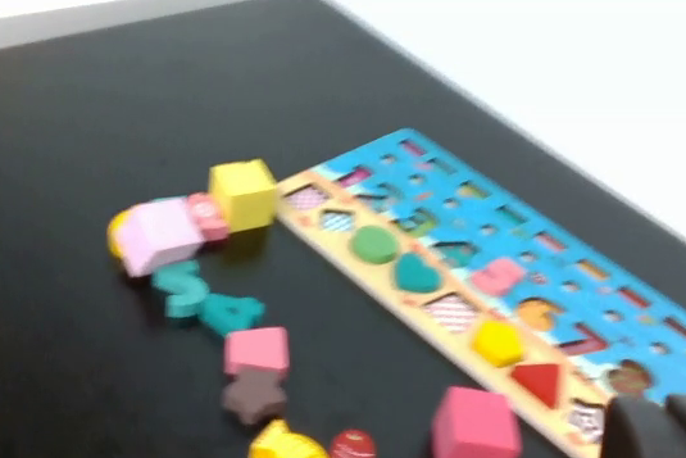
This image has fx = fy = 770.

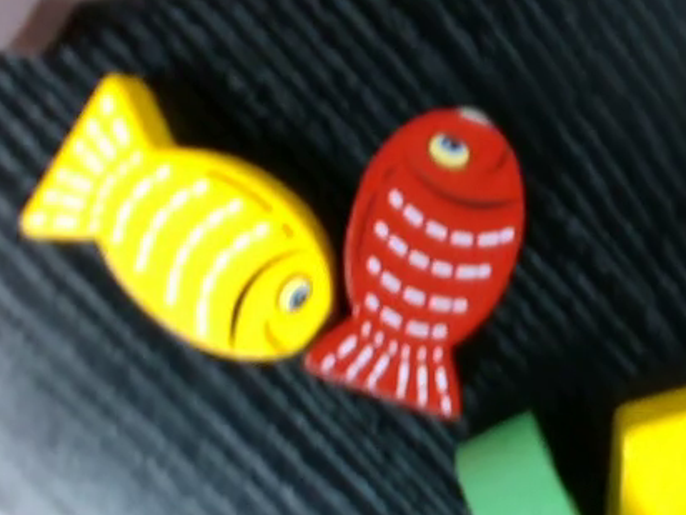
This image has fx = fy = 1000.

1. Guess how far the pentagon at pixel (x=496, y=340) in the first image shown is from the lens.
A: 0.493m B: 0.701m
A
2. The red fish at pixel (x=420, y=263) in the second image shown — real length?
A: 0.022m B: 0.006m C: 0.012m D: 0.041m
D
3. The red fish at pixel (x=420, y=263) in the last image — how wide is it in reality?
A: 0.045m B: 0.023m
B
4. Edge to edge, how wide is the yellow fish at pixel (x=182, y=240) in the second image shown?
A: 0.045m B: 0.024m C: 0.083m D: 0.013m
B
